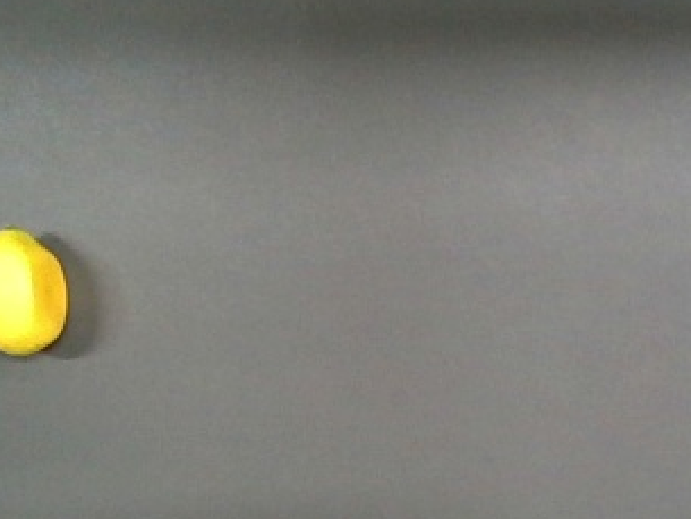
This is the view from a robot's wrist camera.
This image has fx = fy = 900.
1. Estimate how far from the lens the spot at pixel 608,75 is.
Approximately 55.7 centimeters.
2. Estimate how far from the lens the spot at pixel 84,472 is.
Approximately 62.5 centimeters.
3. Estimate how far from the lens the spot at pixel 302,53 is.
Approximately 58.9 centimeters.
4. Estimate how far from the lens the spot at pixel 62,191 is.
Approximately 61.8 centimeters.
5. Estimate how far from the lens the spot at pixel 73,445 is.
Approximately 62.5 centimeters.
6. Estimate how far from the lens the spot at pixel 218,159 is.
Approximately 60.2 centimeters.
